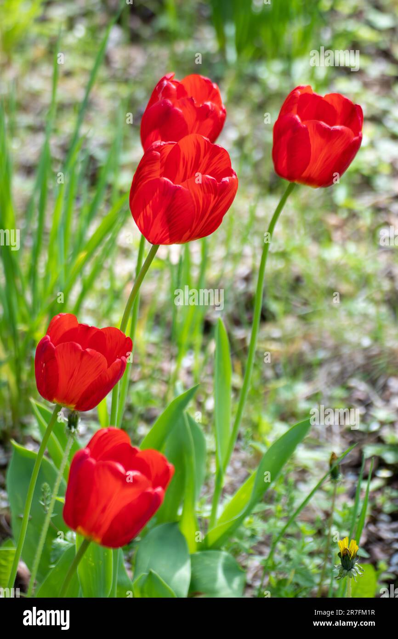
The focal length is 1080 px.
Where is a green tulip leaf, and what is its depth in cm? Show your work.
Position in the image: (36, 509)
Edge pixels: (25, 448), (40, 582)
Span in pixels = sqrt((40 - 25)**2 + (582 - 448)**2) = 135 px
Physical span ~ 8.9 cm
Distance = focal length * physical span / span in pixels = 1080 * 8.9 / 135 = 71.2 cm
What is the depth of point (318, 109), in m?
0.675
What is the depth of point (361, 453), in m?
0.967
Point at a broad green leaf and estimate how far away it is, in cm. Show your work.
Position in the image: (222, 394)
Edge pixels: (219, 319), (222, 470)
Span in pixels = sqrt((222 - 219)**2 + (470 - 319)**2) = 151 px
Physical span ~ 10.6 cm
Distance = focal length * physical span / span in pixels = 1080 * 10.6 / 151 = 75.8 cm
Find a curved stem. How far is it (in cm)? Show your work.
Position in the image: (255, 322)
Edge pixels: (227, 462), (290, 182)
Span in pixels = sqrt((290 - 227)**2 + (462 - 182)**2) = 287 px
Physical span ~ 18.9 cm
Distance = focal length * physical span / span in pixels = 1080 * 18.9 / 287 = 71.1 cm
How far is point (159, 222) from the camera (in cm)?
60.3
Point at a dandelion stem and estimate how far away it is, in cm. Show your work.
Position in the image: (327, 539)
Edge pixels: (319, 596), (335, 481)
Span in pixels = sqrt((335 - 319)**2 + (596 - 481)**2) = 116 px
Physical span ~ 7.9 cm
Distance = focal length * physical span / span in pixels = 1080 * 7.9 / 116 = 73.6 cm
